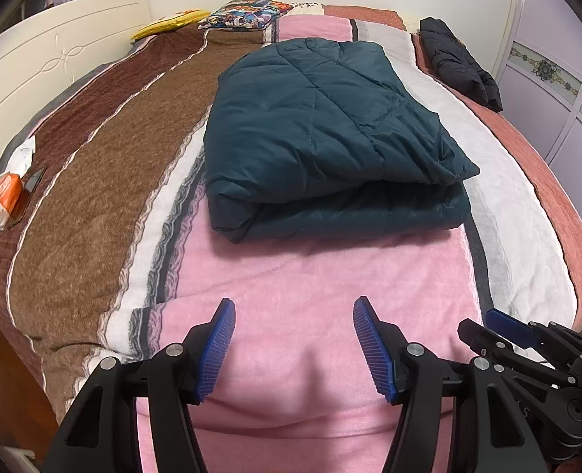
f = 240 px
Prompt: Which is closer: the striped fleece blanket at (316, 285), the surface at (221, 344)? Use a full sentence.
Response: Between the striped fleece blanket at (316, 285) and the surface at (221, 344), the one that comes first in depth is the surface at (221, 344).

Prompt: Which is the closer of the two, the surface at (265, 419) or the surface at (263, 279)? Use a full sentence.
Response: Of the surface at (265, 419) and the surface at (263, 279), the lower depth value goes to the surface at (265, 419).

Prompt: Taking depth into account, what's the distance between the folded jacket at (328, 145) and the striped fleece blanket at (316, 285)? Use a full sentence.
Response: The distance of the folded jacket at (328, 145) from the striped fleece blanket at (316, 285) is about 0.122 m.

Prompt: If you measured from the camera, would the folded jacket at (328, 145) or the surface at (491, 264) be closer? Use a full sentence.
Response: Of the surface at (491, 264) and the folded jacket at (328, 145), the one nearer the lens is the folded jacket at (328, 145).

